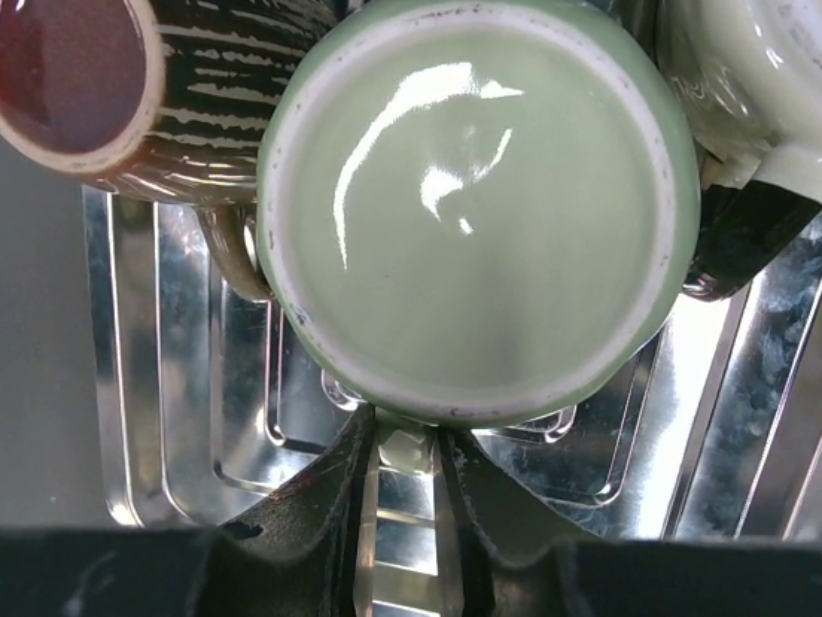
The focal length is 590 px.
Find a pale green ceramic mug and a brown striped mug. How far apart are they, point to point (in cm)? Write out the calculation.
Pale green ceramic mug: pixel (478, 227), depth: about 10.0 cm
Brown striped mug: pixel (137, 85), depth: about 10.3 cm
Gap in the image plane: about 6.6 cm
Depth gap = 10.3 - 10.0 = 0.3 cm
Straight-line distance = sqrt(gap in the image plane^2 + depth gap^2) = sqrt(6.6^2 + 0.3^2) = 6.6 cm
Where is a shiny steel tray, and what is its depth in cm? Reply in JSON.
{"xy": [724, 432], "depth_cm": 19.4}
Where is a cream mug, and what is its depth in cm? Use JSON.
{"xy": [779, 64], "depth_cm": 8.9}
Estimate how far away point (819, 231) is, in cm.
17.1
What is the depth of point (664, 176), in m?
0.094
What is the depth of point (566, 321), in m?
0.104
